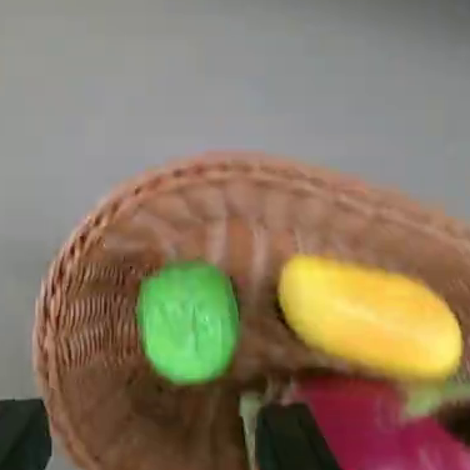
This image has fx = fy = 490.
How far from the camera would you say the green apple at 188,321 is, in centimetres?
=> 28.3
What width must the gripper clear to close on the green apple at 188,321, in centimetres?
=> 6.2
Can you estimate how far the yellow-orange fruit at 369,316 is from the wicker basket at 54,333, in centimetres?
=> 19.1
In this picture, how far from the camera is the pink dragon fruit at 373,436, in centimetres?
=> 25.2
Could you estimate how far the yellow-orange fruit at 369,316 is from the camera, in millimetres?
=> 288
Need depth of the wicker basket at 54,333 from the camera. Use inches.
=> 11.7
